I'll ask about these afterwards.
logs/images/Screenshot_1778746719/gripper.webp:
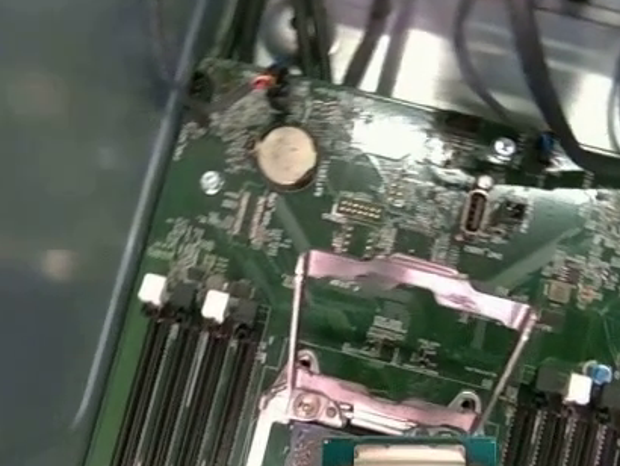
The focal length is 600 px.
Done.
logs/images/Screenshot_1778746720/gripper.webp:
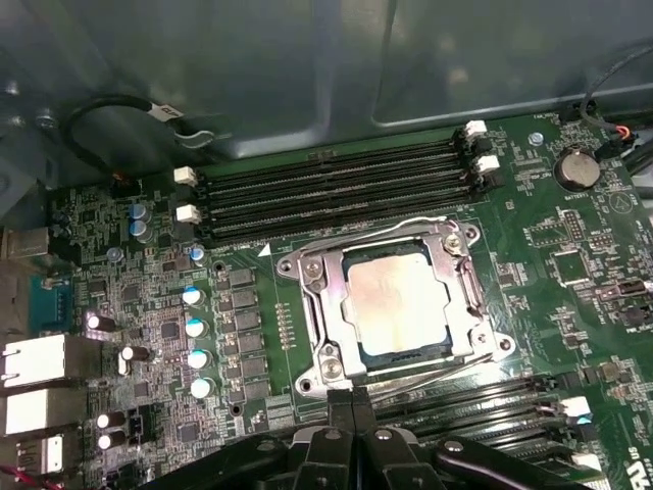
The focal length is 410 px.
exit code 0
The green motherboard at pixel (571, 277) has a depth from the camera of 20 cm.
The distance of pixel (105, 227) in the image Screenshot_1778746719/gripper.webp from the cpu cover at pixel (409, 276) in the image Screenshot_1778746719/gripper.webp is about 10 cm.
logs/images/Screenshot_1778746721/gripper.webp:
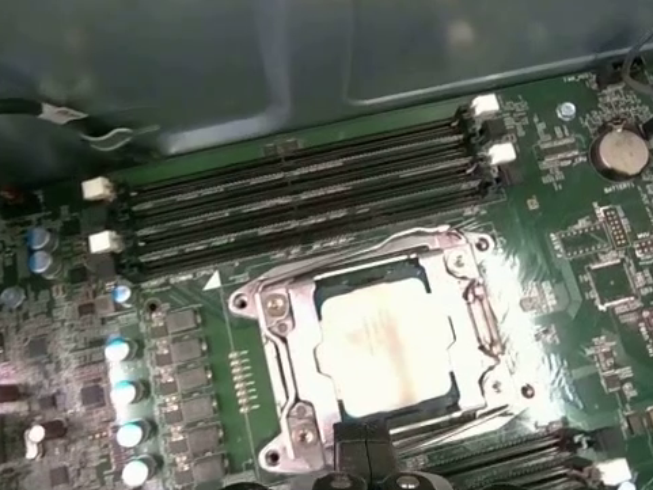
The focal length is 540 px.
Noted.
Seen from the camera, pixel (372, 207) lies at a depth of 21 cm.
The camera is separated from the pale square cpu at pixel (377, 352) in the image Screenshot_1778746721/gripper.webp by 19 cm.
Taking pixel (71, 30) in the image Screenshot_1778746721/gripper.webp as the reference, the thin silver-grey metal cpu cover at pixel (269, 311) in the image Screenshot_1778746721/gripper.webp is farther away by 5 cm.
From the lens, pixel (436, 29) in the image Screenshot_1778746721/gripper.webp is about 17 cm away.
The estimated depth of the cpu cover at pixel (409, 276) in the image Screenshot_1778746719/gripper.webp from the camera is 20 cm.
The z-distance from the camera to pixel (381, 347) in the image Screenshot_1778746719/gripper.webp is 20 cm.
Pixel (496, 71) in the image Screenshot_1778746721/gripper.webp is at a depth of 21 cm.
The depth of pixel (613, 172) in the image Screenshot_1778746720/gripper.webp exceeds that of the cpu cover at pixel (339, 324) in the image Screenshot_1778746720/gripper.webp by 3 cm.
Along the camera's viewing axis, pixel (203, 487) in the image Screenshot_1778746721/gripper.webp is 19 cm out.
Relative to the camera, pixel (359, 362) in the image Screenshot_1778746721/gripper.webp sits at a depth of 19 cm.
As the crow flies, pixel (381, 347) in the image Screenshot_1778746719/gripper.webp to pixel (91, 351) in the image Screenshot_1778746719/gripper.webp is 9 cm.
